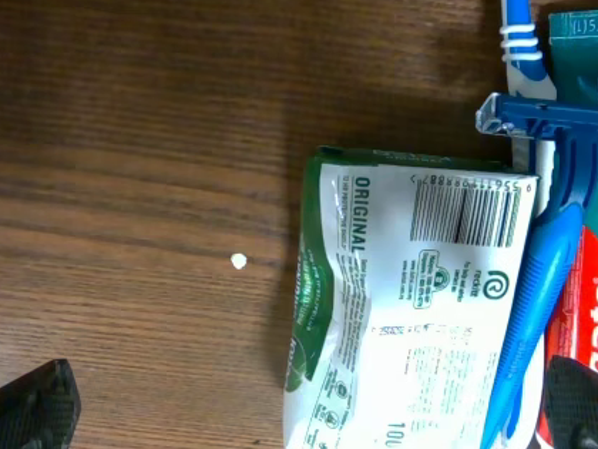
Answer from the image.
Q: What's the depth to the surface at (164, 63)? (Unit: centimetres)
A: Roughly 12.9 cm
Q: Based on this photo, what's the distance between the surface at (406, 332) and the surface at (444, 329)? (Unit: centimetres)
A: Roughly 1.0 cm
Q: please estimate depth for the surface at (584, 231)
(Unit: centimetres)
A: Roughly 12.1 cm
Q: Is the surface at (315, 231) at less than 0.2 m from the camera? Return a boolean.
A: True
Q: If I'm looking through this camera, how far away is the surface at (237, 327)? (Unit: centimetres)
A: Roughly 15.1 cm
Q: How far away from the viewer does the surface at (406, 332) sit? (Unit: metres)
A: Roughly 0.117 m
